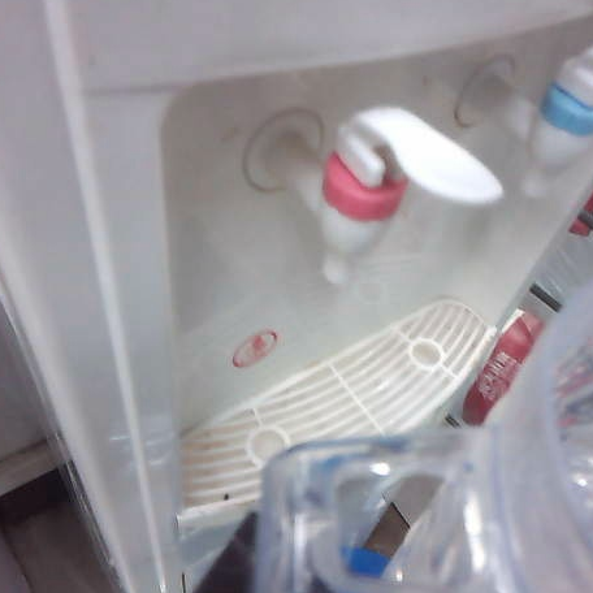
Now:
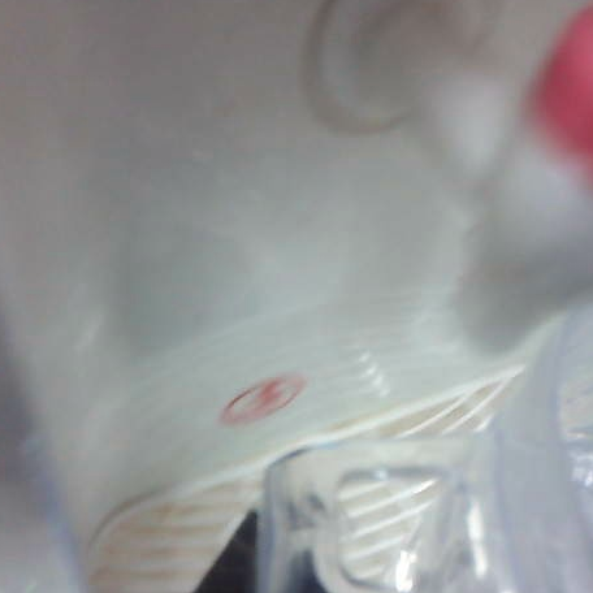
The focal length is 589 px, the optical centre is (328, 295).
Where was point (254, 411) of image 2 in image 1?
[251, 354]
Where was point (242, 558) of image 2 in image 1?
on the gripper
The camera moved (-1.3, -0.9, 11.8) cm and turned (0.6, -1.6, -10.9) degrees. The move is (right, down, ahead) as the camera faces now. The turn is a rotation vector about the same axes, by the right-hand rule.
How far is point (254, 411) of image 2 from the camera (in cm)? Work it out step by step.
Match in image 1: (251, 354)
Lens distortion: small
With the camera's turn undone = (251, 354) rotated by (-0.6, 1.6, 10.9) degrees = (257, 346)
Shift in y = 346 - 411 = -65 px
Pixels from centre = 346 - 295 = 51 px
Depth = (focal length * move down - pixels from centre * move ahead) / shift = (589 * (-0.9) - 51 * 11.8) / (-65) = (-530.1 - 601.8) / (-65) = -1131.9 / (-65) = 17.4 cm
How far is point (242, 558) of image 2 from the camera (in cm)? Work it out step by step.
Match in image 1: it moves with the camera, so can't triangulate
Depth ~ 8.2 cm
